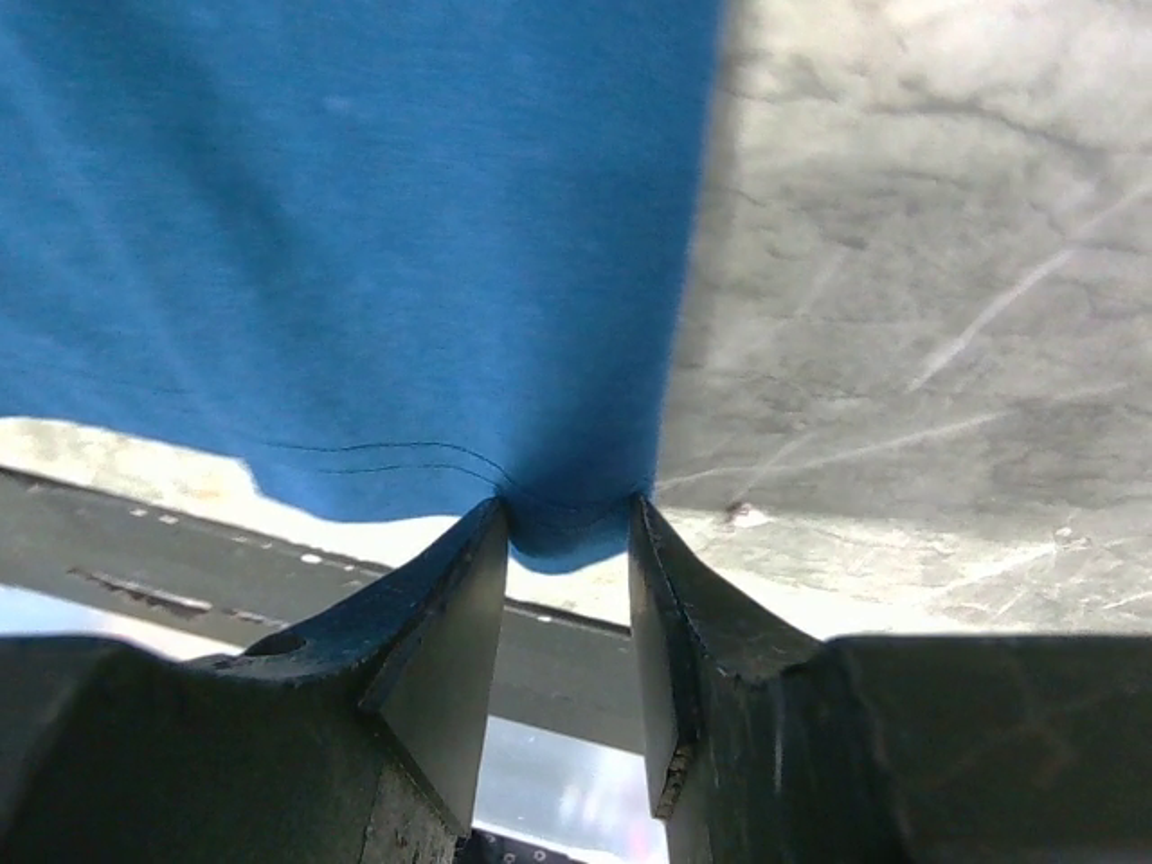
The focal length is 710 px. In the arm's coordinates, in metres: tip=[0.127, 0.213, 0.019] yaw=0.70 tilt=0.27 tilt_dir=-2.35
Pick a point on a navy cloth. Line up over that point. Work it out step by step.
Navy cloth: pixel (357, 247)
Going straight down, the gripper lands at: (567, 510)
Gap right in the image ≈ -0.033 m
Gap up in the image ≈ 0.060 m
Image right, in the arm's axes = (cos(yaw), sin(yaw)) = (cos(0.70), sin(0.70)) = (0.765, 0.644)
Image up, in the arm's axes = (-sin(yaw), cos(yaw)) = (-0.644, 0.765)
Move = gap right · image right + gap up · image up = -0.033 · (0.765, 0.644) + 0.060 · (-0.644, 0.765) = (-0.064, 0.025) m
Goal = tip + move = (0.127, 0.213) + (-0.064, 0.025) = (0.063, 0.238) m
Distance to move = √((-0.064)² + 0.025²) = 0.069 m
Lined up to begin with (within 0.02 m)? 0.069 ≥ 0.02, so no
